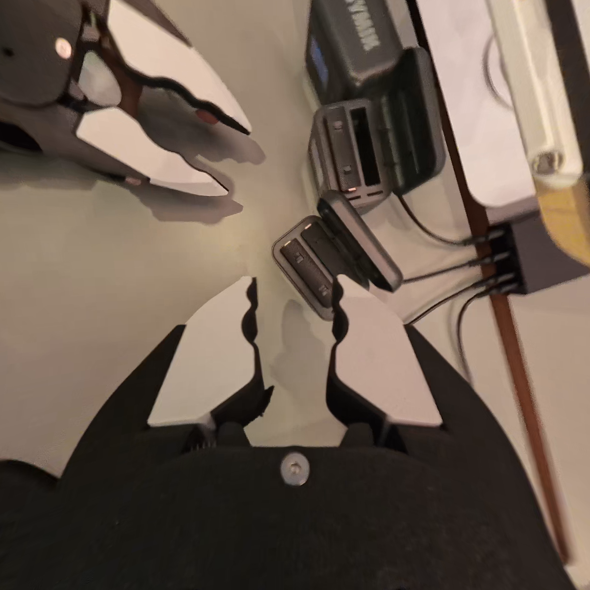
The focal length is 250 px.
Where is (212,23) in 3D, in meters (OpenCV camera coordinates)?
(-0.072, -0.238, 0.217)

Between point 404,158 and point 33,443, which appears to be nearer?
point 404,158

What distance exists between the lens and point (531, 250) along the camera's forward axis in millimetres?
219

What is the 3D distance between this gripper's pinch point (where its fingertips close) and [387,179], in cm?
11.2

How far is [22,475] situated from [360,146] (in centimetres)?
41.6

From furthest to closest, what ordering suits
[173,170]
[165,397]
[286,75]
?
1. [286,75]
2. [173,170]
3. [165,397]

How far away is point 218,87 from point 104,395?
0.914ft

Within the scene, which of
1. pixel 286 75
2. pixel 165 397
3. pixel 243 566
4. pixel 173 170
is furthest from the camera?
pixel 286 75

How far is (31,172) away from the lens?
0.22 m

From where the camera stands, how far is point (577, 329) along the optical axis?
10.08 inches

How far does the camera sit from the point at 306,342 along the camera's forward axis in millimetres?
244

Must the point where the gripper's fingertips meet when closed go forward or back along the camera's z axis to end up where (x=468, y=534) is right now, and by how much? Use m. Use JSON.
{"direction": "back", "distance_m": 0.103}

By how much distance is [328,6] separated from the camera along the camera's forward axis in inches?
6.50

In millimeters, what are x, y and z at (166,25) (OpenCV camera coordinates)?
(-75, -156, 144)

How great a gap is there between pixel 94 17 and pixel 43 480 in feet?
1.18

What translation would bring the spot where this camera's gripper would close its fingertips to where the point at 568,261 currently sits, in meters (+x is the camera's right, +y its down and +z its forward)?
(0.245, -0.021, 0.078)

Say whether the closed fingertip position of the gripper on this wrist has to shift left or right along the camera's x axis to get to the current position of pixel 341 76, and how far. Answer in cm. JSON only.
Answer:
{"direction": "right", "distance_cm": 3.2}

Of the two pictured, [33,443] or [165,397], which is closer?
[165,397]

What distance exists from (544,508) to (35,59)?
0.56 meters

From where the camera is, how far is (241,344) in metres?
0.08

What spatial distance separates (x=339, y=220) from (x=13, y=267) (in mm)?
292

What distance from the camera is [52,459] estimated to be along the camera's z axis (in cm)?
23.8

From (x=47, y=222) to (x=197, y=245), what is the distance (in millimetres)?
133

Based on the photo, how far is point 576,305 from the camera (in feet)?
0.83

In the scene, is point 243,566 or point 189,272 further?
point 189,272

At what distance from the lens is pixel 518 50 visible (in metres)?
0.12

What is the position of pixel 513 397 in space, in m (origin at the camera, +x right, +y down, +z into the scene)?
(0.229, 0.107, 0.259)
